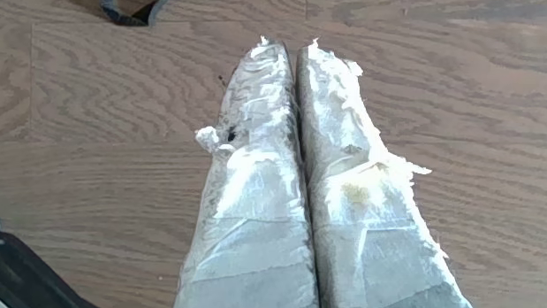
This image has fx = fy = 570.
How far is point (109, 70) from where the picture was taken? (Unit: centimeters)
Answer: 59.0 cm.
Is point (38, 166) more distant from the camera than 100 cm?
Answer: No.
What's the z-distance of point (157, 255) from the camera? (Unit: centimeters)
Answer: 60.1 cm.
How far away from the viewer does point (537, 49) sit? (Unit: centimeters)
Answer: 58.6 cm.
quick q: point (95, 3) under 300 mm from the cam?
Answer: No.
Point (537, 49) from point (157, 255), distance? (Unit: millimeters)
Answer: 446 mm.
